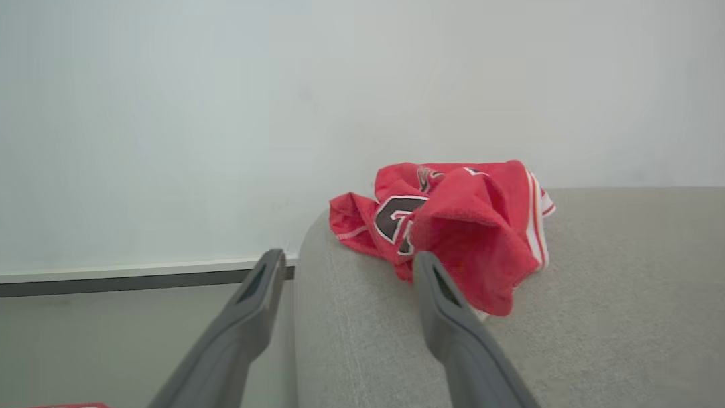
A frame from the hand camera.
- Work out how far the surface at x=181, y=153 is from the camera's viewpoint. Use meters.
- 0.622m
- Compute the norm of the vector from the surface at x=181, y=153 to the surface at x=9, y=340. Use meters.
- 0.507m
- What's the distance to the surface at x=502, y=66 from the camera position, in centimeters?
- 67.7cm
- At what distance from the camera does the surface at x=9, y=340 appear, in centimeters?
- 56.4cm
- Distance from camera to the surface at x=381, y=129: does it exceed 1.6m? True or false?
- False
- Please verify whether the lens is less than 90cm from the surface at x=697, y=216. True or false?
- True
